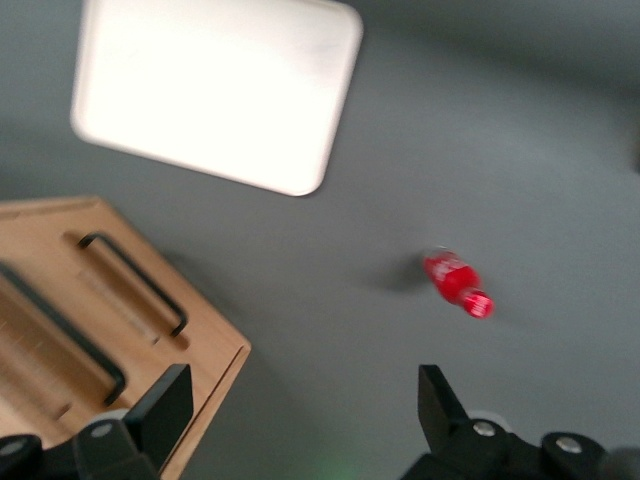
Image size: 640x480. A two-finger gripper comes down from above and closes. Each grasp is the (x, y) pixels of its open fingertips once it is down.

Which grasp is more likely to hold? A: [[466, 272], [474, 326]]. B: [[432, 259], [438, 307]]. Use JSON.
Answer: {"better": "A", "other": "misses"}

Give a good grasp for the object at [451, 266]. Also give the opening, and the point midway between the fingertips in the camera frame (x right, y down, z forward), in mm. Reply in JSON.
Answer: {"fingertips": [[449, 305], [491, 288]], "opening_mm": 52, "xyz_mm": [169, 65, 445]}

